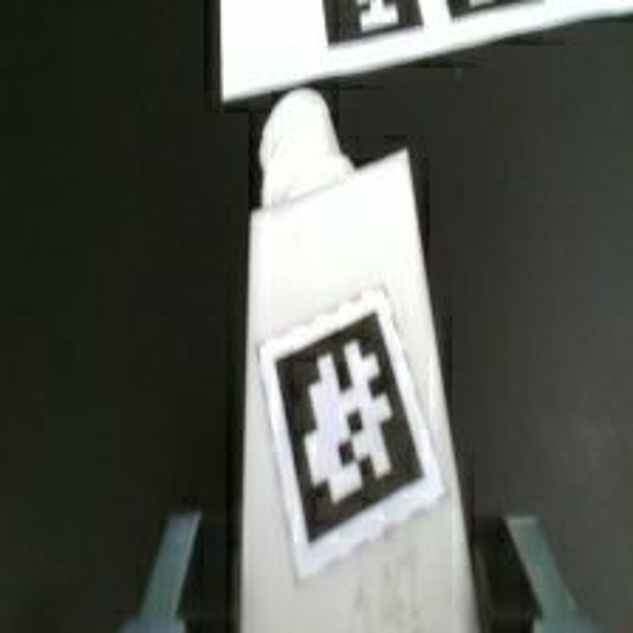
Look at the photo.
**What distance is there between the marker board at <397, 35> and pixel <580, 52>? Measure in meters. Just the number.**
0.087

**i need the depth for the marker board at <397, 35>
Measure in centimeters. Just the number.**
22.6

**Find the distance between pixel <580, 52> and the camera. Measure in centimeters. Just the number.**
21.5

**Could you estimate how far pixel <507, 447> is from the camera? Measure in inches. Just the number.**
5.9

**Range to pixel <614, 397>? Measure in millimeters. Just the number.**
155

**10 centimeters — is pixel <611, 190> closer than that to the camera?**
no

